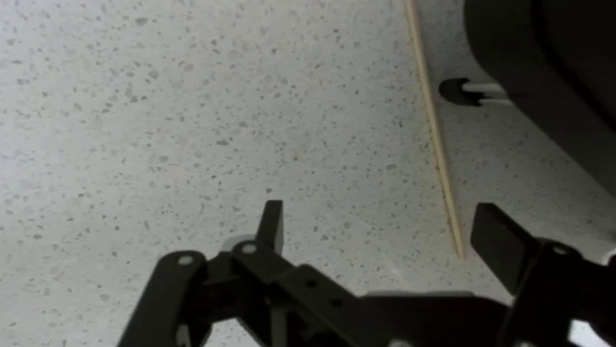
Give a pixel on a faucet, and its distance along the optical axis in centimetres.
This photo doesn't show any faucet.
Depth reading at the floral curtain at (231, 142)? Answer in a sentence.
I'd need a view that shows the floral curtain, and this one doesn't.
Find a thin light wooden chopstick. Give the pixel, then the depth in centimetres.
(434, 129), 20.0cm
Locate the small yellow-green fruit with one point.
This image doesn't seem to have a small yellow-green fruit in it.
